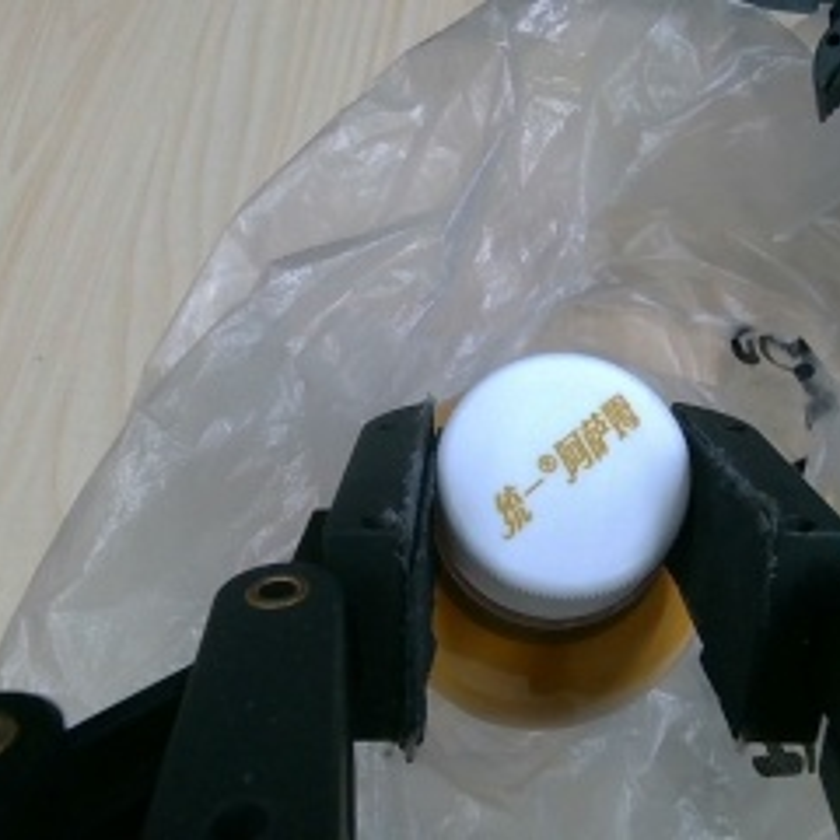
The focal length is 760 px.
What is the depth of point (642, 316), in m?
0.270
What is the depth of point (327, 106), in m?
0.312
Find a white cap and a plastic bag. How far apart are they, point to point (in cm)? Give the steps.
White cap: at (561, 463), depth ≈ 9.0 cm
Plastic bag: at (582, 187), depth ≈ 20.3 cm
Offset across the image ≈ 6.9 cm
Depth offset = 20.3 - 9.0 = 11.3 cm
Straight-line distance = √(offset across the image² + depth offset²) = √(6.9² + 11.3²) = 13.2 cm
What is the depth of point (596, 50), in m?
0.197
